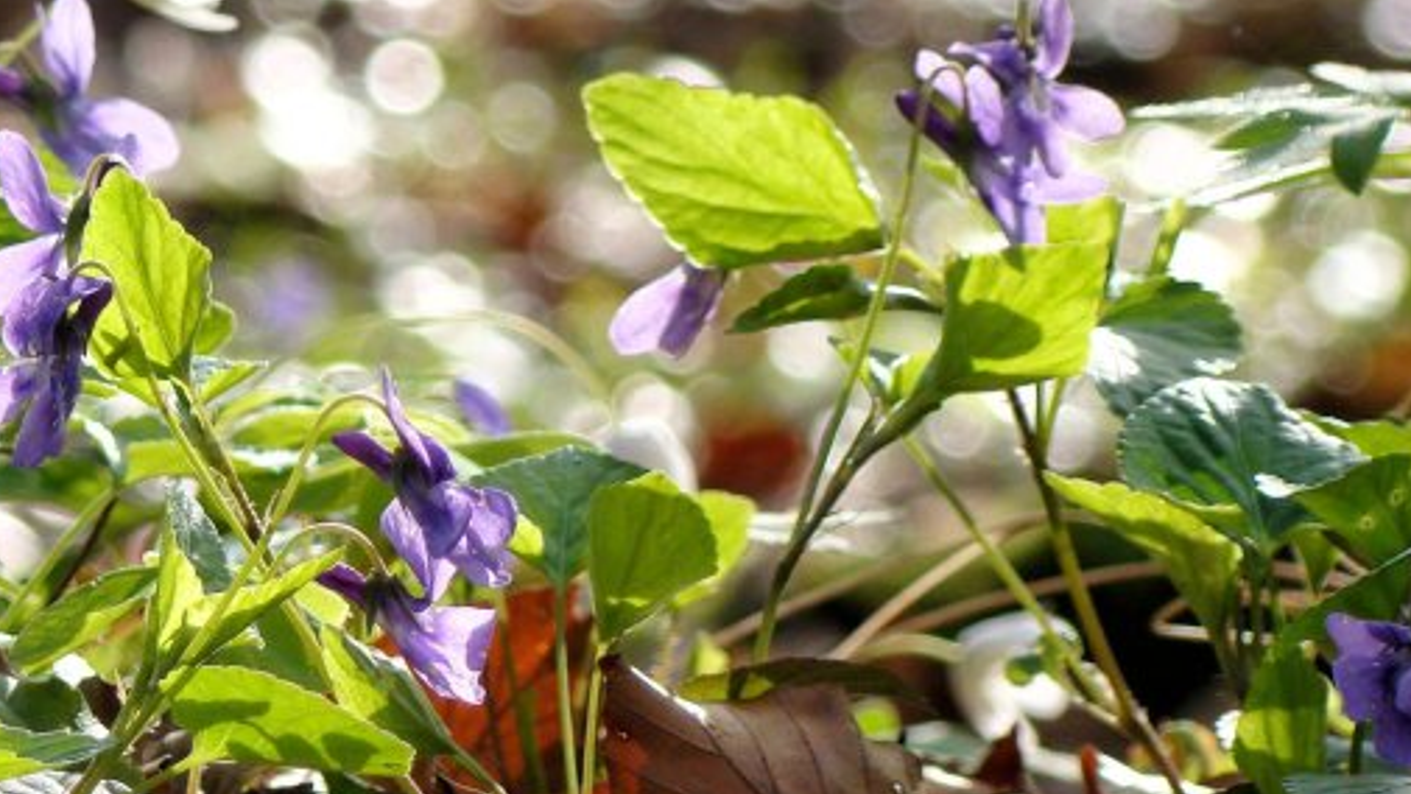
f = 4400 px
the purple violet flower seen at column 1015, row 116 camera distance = 41.9 centimetres
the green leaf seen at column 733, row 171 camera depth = 41.8 centimetres
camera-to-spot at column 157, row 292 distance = 38.7 centimetres
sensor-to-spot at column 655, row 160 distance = 41.8 centimetres
